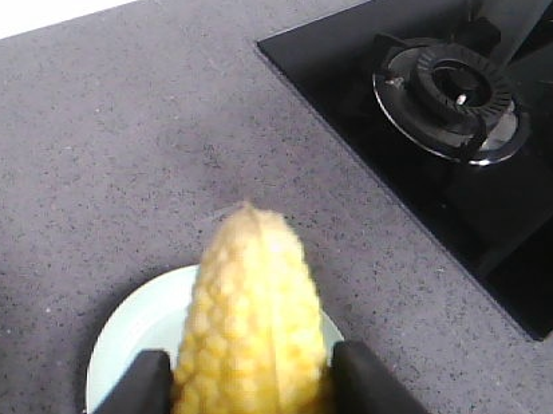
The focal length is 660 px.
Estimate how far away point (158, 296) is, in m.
0.477
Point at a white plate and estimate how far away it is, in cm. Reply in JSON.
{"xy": [147, 319], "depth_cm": 46.4}
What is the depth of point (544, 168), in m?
0.678
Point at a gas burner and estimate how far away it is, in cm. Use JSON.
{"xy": [442, 94], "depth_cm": 66.0}
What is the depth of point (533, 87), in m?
0.753
